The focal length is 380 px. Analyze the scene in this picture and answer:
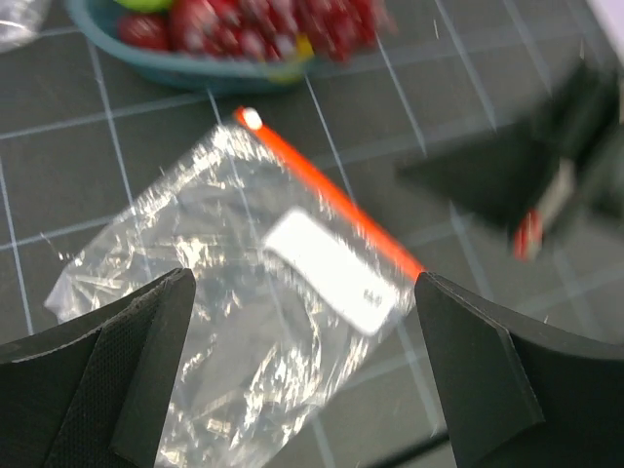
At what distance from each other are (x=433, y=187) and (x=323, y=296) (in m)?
0.172

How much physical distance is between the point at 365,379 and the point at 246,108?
30.2cm

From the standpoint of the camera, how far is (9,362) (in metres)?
0.065

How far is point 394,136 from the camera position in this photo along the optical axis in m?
0.433

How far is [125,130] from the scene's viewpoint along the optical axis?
382 mm

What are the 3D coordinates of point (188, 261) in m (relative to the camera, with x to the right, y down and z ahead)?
(-0.117, 0.024, 0.360)

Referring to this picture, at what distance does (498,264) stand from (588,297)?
113 millimetres

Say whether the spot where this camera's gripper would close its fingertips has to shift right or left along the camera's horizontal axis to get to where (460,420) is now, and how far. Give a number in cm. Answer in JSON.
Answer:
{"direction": "right", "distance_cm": 4.6}

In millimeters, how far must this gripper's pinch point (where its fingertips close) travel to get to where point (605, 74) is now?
164

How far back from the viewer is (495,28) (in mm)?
502

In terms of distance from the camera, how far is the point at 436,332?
0.416 feet

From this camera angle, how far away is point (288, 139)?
0.410 meters

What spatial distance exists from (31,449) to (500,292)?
1.390ft

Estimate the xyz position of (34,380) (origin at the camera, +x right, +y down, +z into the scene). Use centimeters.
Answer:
(-4.7, 2.4, 6.3)

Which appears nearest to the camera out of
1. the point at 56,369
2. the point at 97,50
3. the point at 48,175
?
the point at 56,369

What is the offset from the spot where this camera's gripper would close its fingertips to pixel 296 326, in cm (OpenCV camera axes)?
(-1.2, 6.7, 21.3)

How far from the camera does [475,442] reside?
0.325ft

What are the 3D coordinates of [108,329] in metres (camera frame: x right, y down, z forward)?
(-0.049, 0.022, 0.092)

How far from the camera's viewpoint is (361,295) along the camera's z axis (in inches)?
14.95

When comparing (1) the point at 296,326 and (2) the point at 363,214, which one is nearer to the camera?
(1) the point at 296,326

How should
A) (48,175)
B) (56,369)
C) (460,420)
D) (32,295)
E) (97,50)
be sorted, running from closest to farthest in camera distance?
1. (56,369)
2. (460,420)
3. (32,295)
4. (48,175)
5. (97,50)

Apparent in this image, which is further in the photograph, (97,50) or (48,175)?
(97,50)

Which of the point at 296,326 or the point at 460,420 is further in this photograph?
the point at 296,326

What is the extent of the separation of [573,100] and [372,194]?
23.8 centimetres

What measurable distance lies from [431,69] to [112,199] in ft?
1.281

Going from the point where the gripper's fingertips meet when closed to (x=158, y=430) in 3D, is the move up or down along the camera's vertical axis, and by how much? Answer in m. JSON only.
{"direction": "down", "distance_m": 0.040}

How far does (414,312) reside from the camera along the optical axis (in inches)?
15.17
